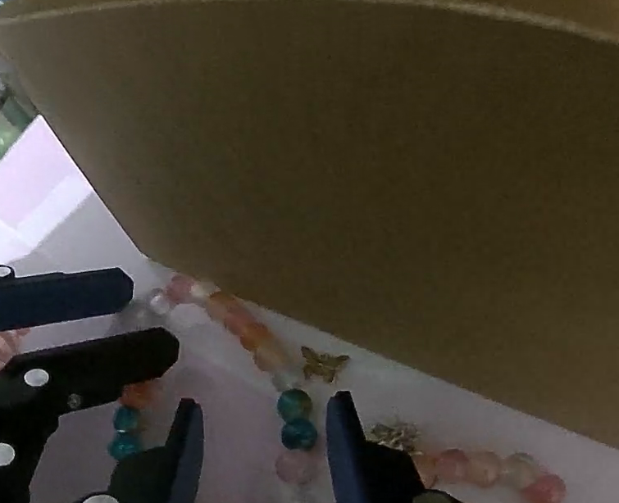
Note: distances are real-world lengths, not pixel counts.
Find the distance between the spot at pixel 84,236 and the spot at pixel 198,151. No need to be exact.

15 cm

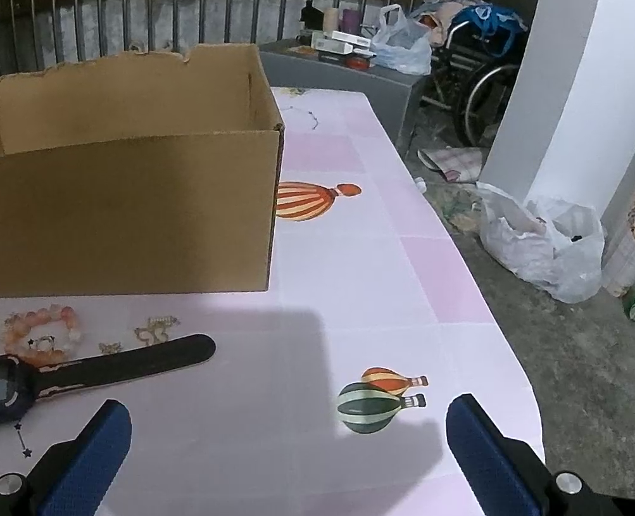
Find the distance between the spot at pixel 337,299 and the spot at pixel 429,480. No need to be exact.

13 cm

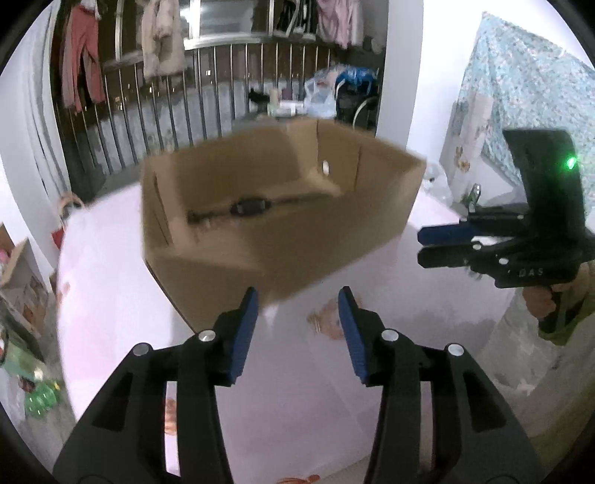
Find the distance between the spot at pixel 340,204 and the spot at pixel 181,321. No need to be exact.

20 cm

